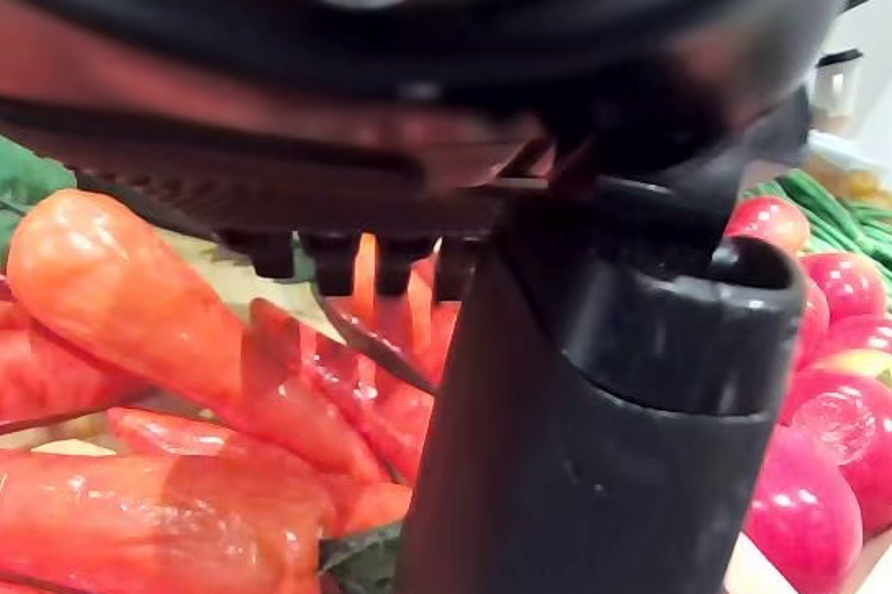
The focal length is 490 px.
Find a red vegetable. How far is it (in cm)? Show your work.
Pixel: (92, 270)
Edge pixels: (22, 224), (375, 459)
Size in pixels = sqrt((375 - 22)**2 + (459 - 224)**2) = 424 px
Actual size ~ 12.8 cm
Distance = focal length * actual size / size in pixels = 490 * 12.8 / 424 = 14.8 cm
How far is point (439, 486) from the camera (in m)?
0.071
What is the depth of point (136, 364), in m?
0.152
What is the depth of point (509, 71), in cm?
3.9
